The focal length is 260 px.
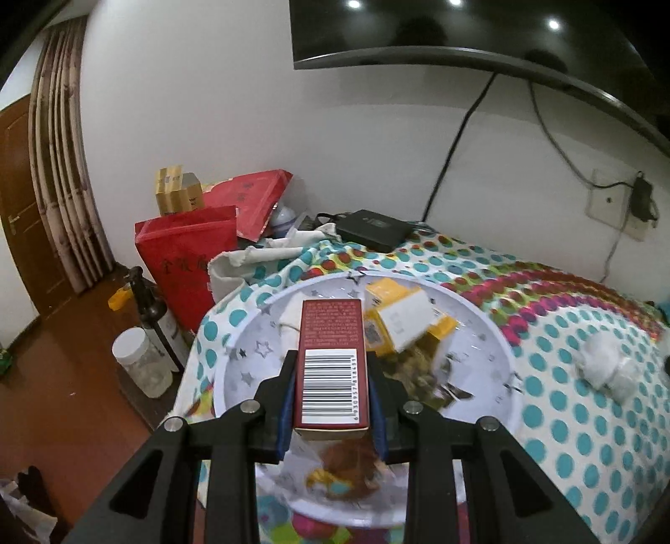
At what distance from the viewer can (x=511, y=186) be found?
1.064 ft

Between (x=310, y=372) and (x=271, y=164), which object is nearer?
(x=310, y=372)

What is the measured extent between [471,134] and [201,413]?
510mm

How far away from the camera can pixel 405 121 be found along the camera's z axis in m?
0.35

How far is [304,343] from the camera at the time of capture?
11.1cm

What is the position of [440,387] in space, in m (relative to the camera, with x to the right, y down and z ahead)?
(0.094, 0.084, 0.195)

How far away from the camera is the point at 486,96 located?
263 mm

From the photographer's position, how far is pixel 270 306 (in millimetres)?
260

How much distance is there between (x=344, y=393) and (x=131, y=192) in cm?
143.4

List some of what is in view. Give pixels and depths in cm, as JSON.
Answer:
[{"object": "dark red carton", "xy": [331, 364], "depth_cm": 10.1}, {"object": "white plate", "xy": [494, 335], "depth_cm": 20.4}]

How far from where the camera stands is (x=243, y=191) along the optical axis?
477 mm

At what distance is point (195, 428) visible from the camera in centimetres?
6.7

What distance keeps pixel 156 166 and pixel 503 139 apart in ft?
3.50

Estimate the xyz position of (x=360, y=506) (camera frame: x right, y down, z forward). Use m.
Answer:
(0.017, 0.126, 0.109)

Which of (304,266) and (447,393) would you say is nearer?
(447,393)

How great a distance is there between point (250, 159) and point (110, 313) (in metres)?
1.60

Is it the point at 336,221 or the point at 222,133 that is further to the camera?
the point at 222,133

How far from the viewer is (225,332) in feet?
0.93
